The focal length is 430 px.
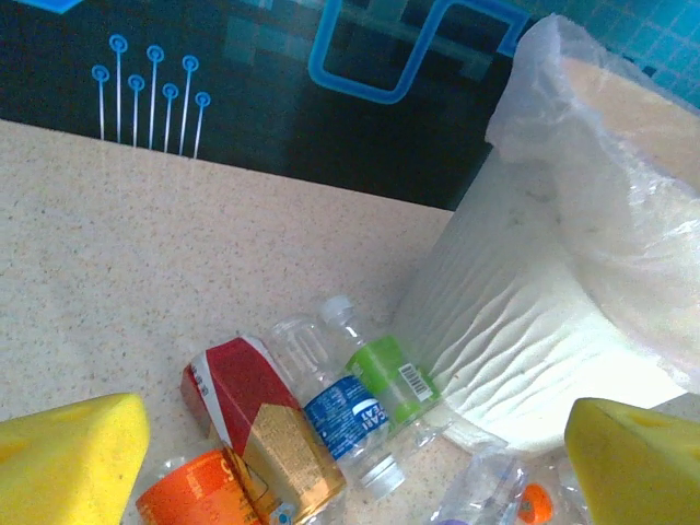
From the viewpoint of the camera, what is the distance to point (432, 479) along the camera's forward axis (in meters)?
0.38

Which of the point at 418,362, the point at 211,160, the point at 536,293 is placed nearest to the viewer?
the point at 536,293

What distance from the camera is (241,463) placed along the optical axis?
28.7 centimetres

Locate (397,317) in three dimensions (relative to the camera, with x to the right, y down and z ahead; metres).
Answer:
(0.052, 0.061, 0.467)

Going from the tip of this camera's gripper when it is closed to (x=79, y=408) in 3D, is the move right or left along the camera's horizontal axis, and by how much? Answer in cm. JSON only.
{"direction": "left", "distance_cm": 5.4}

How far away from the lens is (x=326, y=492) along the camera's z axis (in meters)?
0.28

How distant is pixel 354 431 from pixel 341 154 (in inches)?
15.39

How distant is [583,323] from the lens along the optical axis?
0.27 meters

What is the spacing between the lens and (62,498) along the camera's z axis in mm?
70

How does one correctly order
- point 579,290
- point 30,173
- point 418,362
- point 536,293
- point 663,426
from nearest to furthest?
point 663,426
point 579,290
point 536,293
point 418,362
point 30,173

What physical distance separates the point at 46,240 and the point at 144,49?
0.23m

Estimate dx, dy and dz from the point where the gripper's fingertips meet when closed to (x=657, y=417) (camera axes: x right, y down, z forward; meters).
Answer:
(0.056, -0.006, -0.015)

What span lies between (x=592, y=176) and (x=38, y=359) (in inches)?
16.09

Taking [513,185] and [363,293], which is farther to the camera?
[363,293]

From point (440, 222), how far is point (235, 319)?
379 mm

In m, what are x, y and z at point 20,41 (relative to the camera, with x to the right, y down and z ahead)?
(-0.341, -0.229, 0.437)

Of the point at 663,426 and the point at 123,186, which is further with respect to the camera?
the point at 123,186

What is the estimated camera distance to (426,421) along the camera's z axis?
358 mm

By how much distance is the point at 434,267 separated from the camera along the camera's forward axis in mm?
393

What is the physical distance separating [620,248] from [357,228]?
38.8 cm

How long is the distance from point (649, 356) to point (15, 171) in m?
0.59

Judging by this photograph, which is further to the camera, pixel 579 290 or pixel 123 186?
pixel 123 186

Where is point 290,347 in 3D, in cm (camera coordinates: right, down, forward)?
(-5.0, 7.2, 35.8)

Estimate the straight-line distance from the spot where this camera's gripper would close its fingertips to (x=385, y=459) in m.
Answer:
0.27

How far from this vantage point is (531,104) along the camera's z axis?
0.26 meters

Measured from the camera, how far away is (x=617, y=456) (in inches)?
2.99

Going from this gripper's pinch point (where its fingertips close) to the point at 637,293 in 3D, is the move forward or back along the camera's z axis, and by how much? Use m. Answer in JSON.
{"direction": "forward", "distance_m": 0.139}
